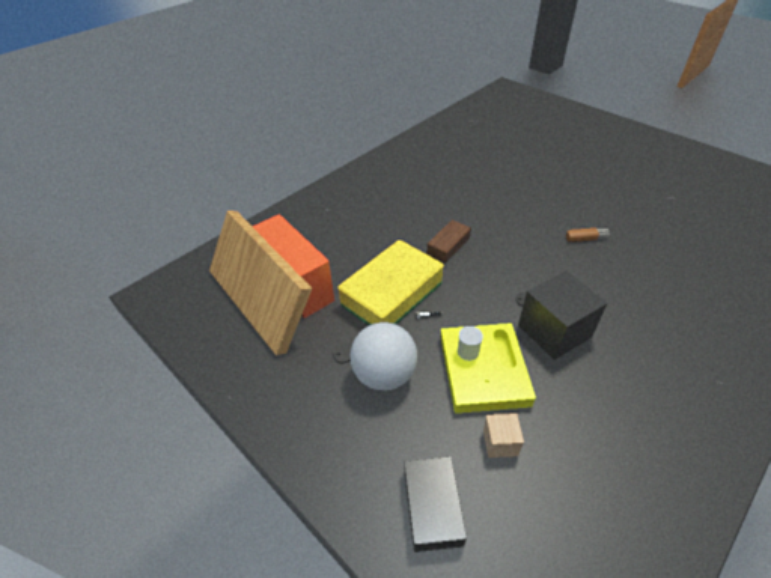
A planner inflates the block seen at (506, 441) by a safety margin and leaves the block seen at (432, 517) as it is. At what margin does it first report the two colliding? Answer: Around 37 mm
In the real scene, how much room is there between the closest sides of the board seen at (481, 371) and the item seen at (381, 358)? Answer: Around 34 mm
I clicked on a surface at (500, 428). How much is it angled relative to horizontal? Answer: Around 0 degrees
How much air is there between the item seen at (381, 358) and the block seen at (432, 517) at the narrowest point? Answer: Around 72 mm
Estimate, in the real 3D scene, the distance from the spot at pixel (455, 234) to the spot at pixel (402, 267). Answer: Around 102 mm
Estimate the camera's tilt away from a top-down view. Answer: Around 44 degrees
